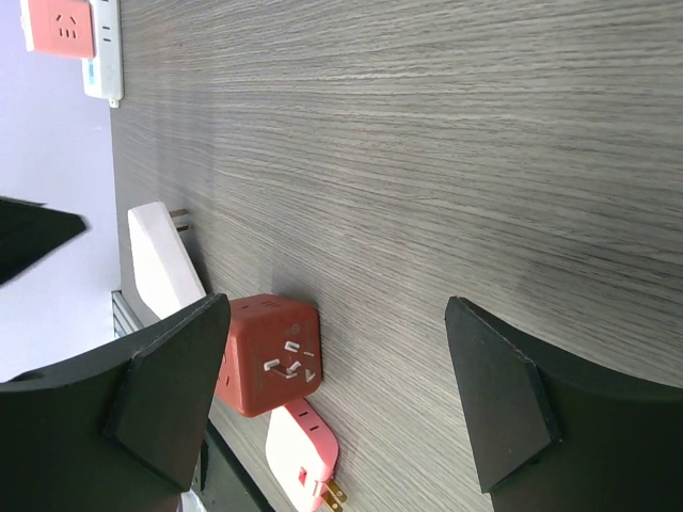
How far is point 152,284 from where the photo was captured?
1.309ft

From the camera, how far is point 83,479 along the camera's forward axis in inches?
2.78

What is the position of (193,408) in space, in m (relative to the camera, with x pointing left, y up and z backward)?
(0.042, -0.043, -0.116)

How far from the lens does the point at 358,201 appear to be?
219 mm

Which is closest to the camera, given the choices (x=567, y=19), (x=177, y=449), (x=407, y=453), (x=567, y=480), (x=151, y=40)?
(x=567, y=480)

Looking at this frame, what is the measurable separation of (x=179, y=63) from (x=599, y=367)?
0.414 metres

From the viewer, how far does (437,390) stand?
194 millimetres

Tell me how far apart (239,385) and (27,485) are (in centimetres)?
16.9

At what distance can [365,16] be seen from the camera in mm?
200

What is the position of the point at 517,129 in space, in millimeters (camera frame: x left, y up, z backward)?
(-63, 46, -150)

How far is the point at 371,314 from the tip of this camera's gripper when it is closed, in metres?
0.076

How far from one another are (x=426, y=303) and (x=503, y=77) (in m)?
0.098

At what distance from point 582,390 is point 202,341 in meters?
0.097

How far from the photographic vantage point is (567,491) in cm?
7.2

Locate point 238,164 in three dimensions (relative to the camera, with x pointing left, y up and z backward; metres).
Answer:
(0.080, 0.069, -0.318)

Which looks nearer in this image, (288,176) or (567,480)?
(567,480)

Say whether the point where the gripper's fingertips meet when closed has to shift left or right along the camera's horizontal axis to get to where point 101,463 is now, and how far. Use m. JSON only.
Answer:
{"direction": "left", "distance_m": 0.040}

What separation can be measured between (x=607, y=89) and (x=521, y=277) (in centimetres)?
6.8

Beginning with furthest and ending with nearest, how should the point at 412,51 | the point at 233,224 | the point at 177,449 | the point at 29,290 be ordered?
the point at 29,290 → the point at 233,224 → the point at 412,51 → the point at 177,449

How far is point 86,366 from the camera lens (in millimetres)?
81

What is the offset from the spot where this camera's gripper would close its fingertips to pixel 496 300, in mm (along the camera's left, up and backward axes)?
(-64, 0, -16)

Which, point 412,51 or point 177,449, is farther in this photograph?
point 412,51

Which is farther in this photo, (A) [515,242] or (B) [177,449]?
(A) [515,242]

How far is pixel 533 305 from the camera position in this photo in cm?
15.4

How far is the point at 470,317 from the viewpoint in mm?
123

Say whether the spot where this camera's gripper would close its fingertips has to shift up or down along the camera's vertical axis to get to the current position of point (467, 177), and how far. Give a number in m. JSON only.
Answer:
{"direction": "up", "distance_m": 0.049}
